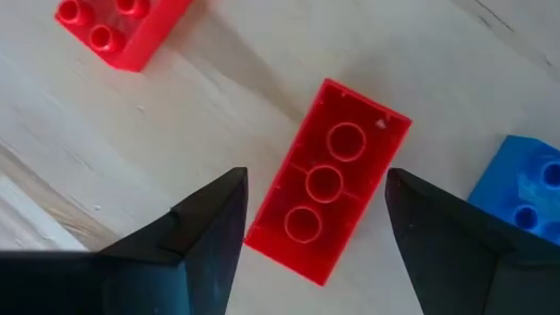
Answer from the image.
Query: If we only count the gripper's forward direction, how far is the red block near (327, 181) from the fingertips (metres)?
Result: around 0.006 metres
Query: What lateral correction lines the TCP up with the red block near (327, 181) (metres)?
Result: right by 0.002 metres
